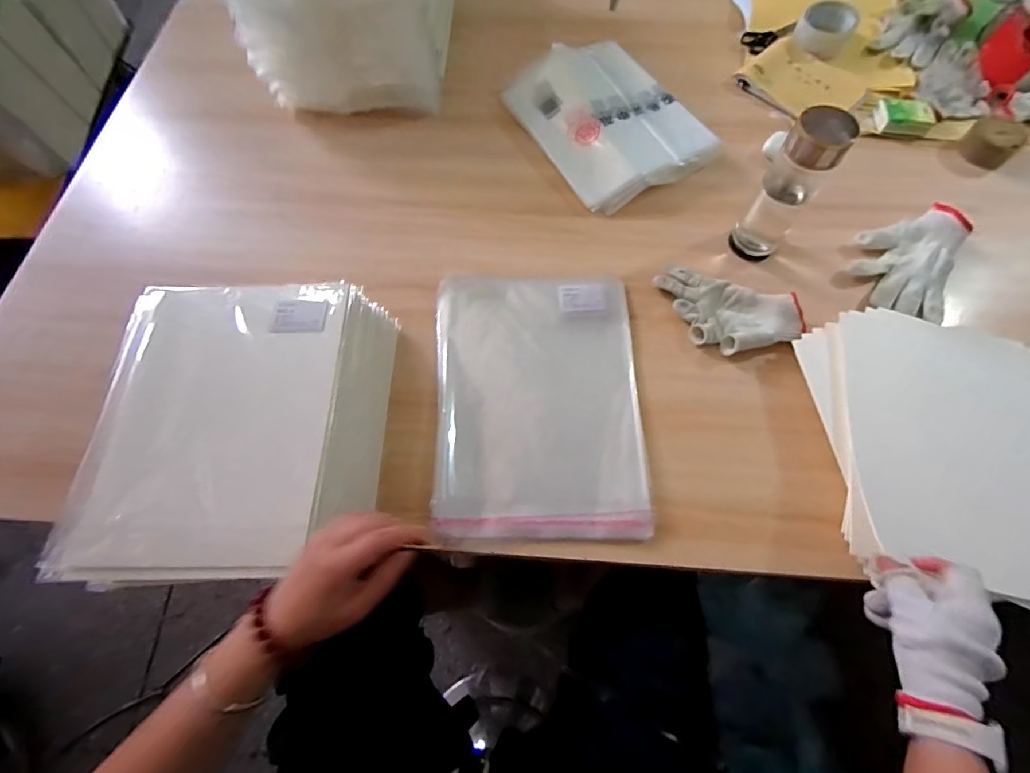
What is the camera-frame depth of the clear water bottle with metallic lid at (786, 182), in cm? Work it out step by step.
Opposite edges: (839, 108), (734, 251)
Real span parallel to the image plane ≈ 22.5 cm
Apparent span = √((839 − 734)² + (251 − 108)²) = 177 px
Focal length ≈ 460 px
Depth = focal length × real span ÷ apparent span = 460 × 22.5 ÷ 177 = 58.5 cm
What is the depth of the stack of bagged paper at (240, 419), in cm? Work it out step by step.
Opposite edges: (37, 578), (395, 321)
Real span parallel to the image plane ≈ 48.6 cm
Apparent span = √((395 − 37)² + (578 − 321)²) = 441 px
Depth = focal length × real span ÷ apparent span = 460 × 48.6 ÷ 441 = 50.7 cm
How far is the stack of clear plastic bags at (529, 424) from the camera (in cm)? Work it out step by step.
Opposite edges: (544, 279), (544, 540)
Real span parallel to the image plane ≈ 32.3 cm
Apparent span = 540 − 279 = 261 px
Depth = focal length × real span ÷ apparent span = 460 × 32.3 ÷ 261 = 56.9 cm
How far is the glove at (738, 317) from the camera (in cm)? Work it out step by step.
Opposite edges: (653, 284), (803, 318)
Real span parallel to the image plane ≈ 20.2 cm
Apparent span = √((803 − 653)² + (318 − 284)²) = 154 px
Depth = focal length × real span ÷ apparent span = 460 × 20.2 ÷ 154 = 60.3 cm
